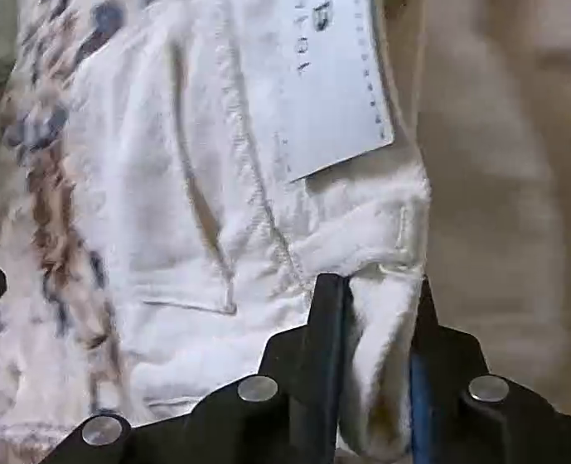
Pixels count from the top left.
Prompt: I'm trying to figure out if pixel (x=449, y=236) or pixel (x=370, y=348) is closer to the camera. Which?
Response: Pixel (x=370, y=348)

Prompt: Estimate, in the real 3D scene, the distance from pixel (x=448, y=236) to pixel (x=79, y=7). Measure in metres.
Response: Around 0.371 m

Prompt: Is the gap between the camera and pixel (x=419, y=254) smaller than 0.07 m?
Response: No

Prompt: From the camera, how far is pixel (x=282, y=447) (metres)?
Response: Around 0.077 m

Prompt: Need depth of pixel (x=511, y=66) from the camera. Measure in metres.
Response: Around 0.192 m

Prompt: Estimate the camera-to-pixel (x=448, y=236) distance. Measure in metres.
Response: Around 0.220 m

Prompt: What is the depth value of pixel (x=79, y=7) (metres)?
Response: Around 0.401 m

